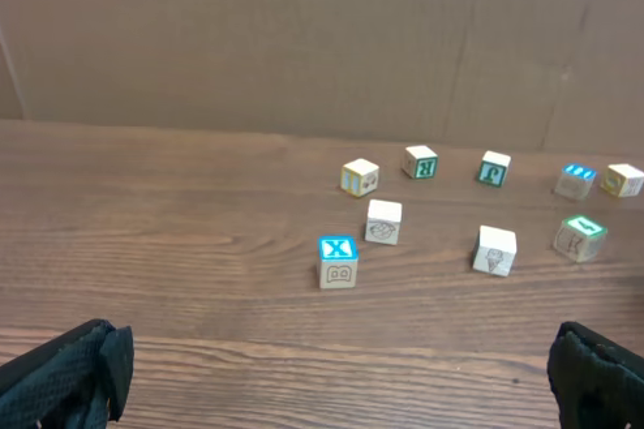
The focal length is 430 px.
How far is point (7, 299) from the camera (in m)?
0.318
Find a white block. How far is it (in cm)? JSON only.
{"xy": [383, 211], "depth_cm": 39.7}
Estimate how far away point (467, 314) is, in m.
0.330
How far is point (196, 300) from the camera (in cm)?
32.8
